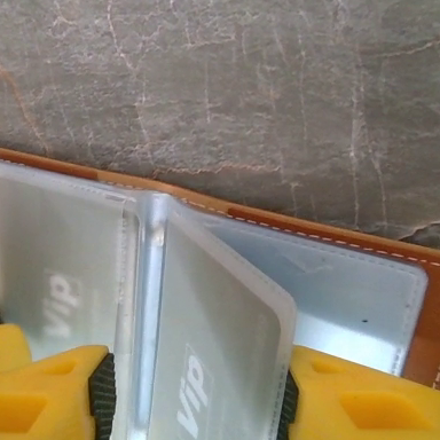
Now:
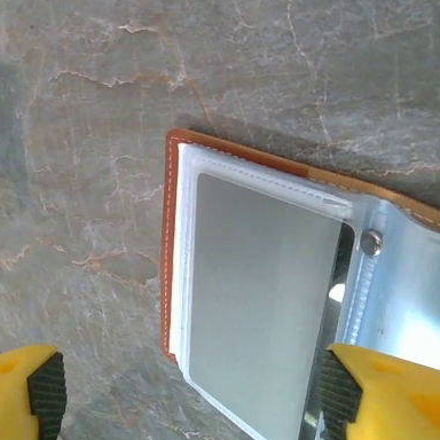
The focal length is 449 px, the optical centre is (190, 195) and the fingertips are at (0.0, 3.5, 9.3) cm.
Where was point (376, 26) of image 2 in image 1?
[189, 37]
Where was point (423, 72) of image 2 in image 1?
[228, 82]
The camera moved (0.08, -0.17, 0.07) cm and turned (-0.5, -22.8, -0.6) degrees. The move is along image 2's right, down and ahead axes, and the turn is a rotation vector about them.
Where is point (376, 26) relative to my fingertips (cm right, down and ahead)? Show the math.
Match in image 1: (189, 37)
Lens distortion: small
With the camera's turn undone = (189, 37) rotated by (0.5, 22.8, 0.6) degrees = (380, 20)
Shift in y = 20 - 26 = -6 px, too small to triangulate
Estimated depth ≈ 10.6 cm
Right of the camera = (x - centre x) · depth / focal length = (376 - 190) · 10.6 / 449 = 4.4 cm
Down from the camera = (y - centre y) · depth / focal length = (26 - 195) · 10.6 / 449 = -4.0 cm
Offset = (right, down, depth) - fingertips = (4.4, -4.0, 10.6) - (0.0, 3.5, 9.3) = (4.4, -7.5, 1.3) cm
Between the fingers? no
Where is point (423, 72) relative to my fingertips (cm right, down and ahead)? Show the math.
Match in image 1: (228, 82)
Lens distortion: small
With the camera's turn undone = (228, 82) rotated by (0.5, 22.8, 0.6) degrees = (427, 65)
Shift in y = 65 - 72 = -7 px, too small to triangulate
Estimated depth ≈ 10.1 cm
Right of the camera = (x - centre x) · depth / focal length = (423 - 190) · 10.1 / 449 = 5.2 cm
Down from the camera = (y - centre y) · depth / focal length = (72 - 195) · 10.1 / 449 = -2.8 cm
Offset = (right, down, depth) - fingertips = (5.2, -2.8, 10.1) - (0.0, 3.5, 9.3) = (5.2, -6.3, 0.8) cm
Between the fingers? no
